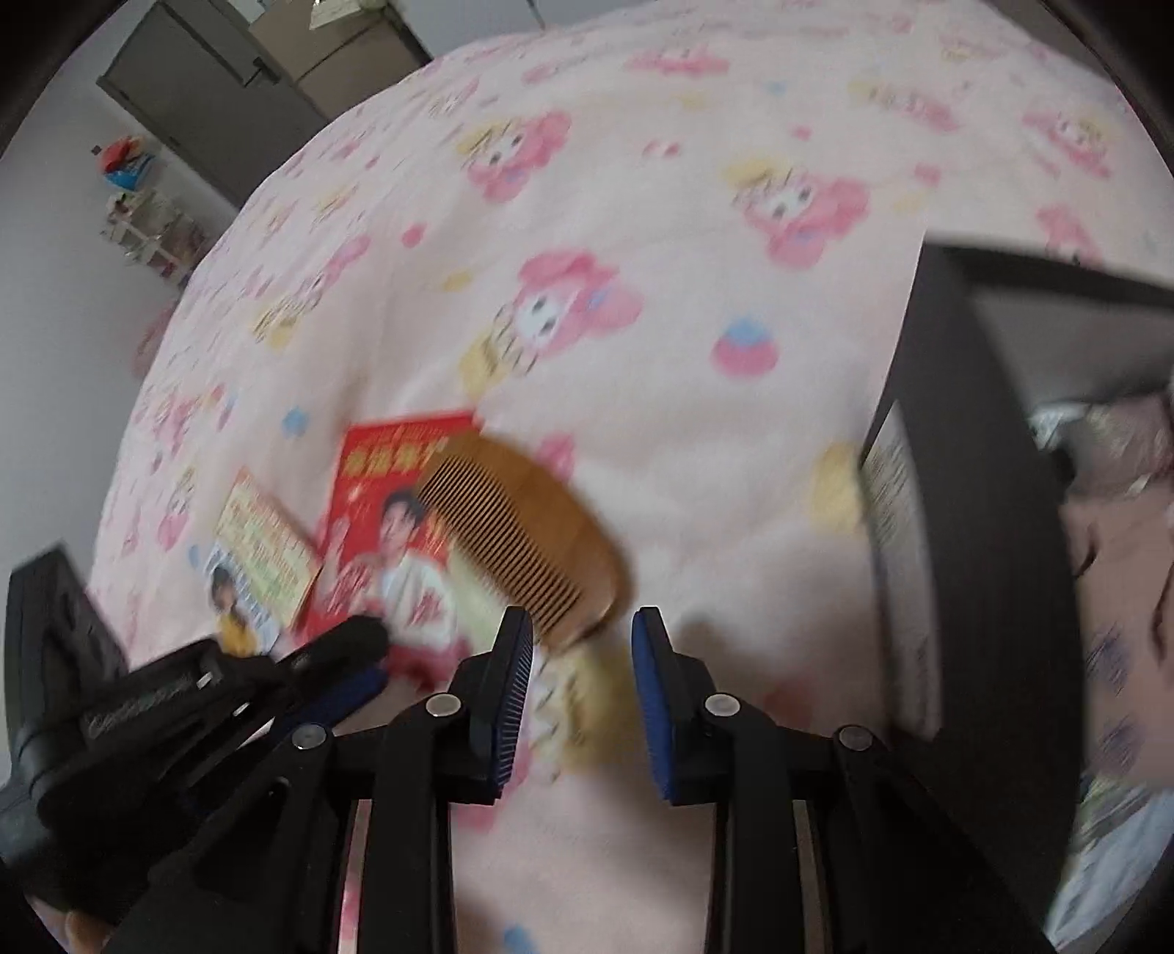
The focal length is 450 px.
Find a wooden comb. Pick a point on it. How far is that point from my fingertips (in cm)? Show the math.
Where the fingertips would meet: pixel (586, 625), depth: about 12.9 cm
Wooden comb: pixel (507, 511), depth: about 18.6 cm
Ahead = object depth - fingertip depth = 18.6 - 12.9 = 5.7 cm
Right of the fingertips: about -3.2 cm
Down from the fingertips: about -3.2 cm
Total distance = sqrt(ahead^2 + right^2 + down^2) = sqrt(5.7^2 + (-3.2)^2 + (-3.2)^2) = 7.3 cm
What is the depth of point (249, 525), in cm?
23.5
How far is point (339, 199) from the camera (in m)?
0.402
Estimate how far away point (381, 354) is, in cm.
24.5
